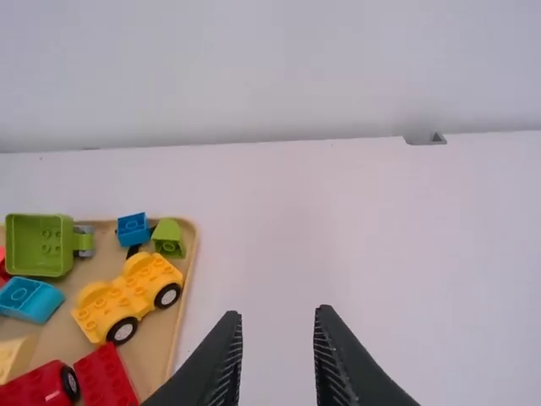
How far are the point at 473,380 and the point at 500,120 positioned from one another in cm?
47.8

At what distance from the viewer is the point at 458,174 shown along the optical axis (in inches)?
18.55

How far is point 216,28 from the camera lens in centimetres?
46.6

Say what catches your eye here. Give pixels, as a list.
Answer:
- pale yellow block [13, 356]

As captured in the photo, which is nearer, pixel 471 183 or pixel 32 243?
pixel 32 243

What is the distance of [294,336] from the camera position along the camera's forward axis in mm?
300

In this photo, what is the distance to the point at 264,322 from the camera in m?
0.31

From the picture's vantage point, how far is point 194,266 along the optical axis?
1.192 feet

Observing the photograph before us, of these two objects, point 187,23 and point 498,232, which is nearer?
point 498,232

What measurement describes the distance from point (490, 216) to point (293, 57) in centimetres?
34.9

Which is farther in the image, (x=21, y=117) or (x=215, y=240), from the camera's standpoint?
(x=21, y=117)

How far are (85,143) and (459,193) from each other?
60.6 centimetres

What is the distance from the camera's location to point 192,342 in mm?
298

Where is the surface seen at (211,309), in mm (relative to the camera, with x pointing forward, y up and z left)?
(323, -102, 65)

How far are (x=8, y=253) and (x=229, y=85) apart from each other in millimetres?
362

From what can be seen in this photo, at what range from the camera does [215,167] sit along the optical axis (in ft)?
1.66

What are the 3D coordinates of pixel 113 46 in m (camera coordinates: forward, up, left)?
(0.477, 0.233, 0.240)

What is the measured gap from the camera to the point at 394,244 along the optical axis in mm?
378
